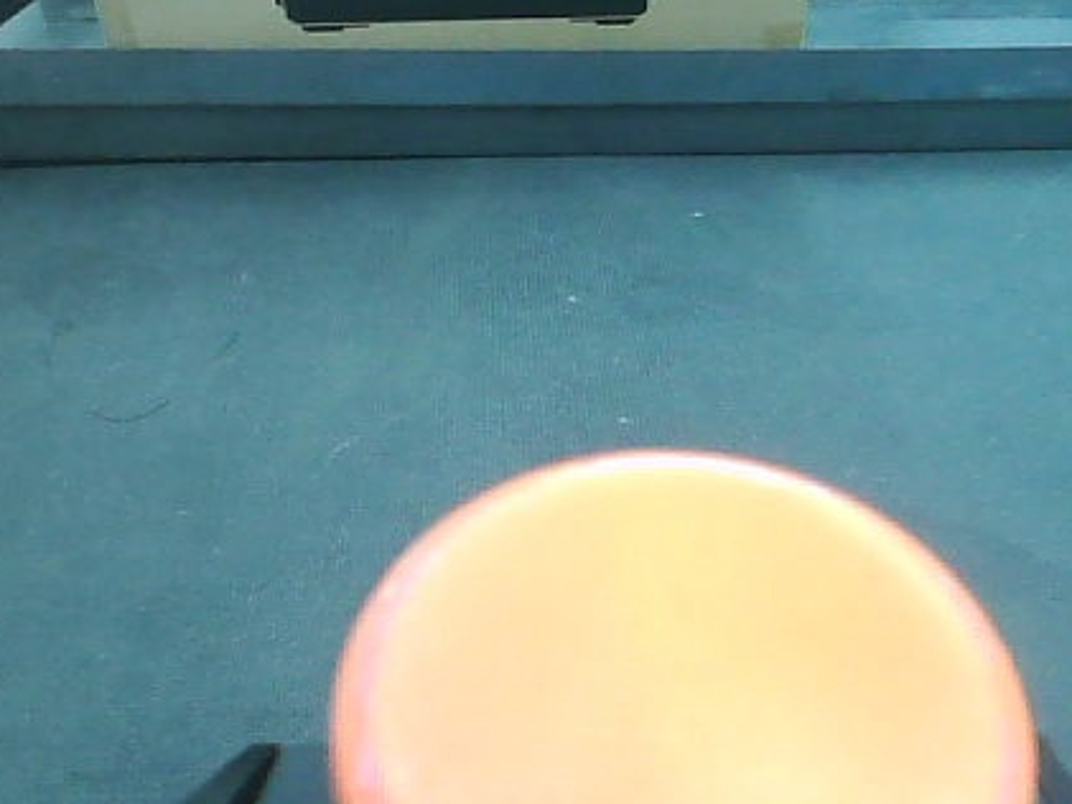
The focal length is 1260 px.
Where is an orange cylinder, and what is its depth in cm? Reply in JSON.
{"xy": [686, 736], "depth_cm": 8.3}
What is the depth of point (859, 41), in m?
1.026
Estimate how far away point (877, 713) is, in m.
0.085
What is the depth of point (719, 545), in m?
0.094
